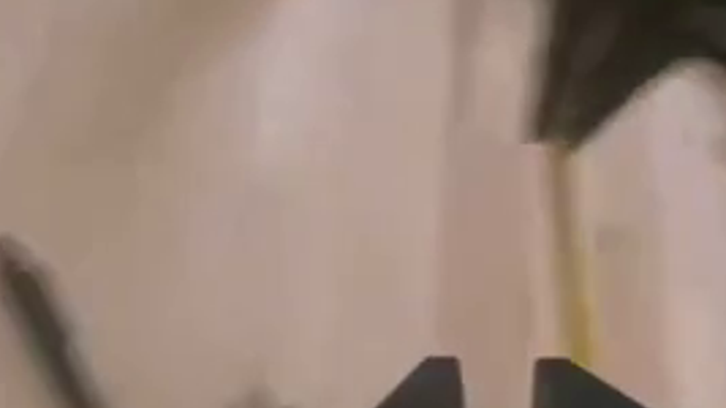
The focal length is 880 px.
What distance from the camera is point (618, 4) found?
0.732 feet

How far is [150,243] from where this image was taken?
1.120ft

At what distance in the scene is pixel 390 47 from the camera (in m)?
0.469

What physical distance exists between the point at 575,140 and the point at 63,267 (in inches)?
7.28

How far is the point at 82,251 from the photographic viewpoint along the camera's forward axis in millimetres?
327

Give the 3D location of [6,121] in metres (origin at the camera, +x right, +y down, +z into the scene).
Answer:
(-0.134, -0.031, 0.341)

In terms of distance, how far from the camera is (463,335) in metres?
0.388

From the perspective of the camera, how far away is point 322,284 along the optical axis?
368 mm

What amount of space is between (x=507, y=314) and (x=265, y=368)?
0.417 feet

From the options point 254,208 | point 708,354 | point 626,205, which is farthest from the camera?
point 626,205

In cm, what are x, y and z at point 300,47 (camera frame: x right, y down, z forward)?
(-3.0, -7.5, 43.7)

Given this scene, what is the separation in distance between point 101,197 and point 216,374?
0.081m

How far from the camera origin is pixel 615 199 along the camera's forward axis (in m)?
0.489

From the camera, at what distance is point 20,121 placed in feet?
1.128

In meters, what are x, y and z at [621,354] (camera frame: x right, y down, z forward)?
(0.127, 0.074, 0.428)

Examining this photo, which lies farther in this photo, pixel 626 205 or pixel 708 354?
pixel 626 205

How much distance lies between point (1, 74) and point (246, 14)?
12.3cm

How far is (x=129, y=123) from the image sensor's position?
366 millimetres

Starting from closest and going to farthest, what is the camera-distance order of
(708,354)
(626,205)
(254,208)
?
(254,208), (708,354), (626,205)

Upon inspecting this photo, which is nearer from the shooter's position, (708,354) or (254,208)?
(254,208)

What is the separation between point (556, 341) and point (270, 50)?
0.633 ft

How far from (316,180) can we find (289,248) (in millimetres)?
40
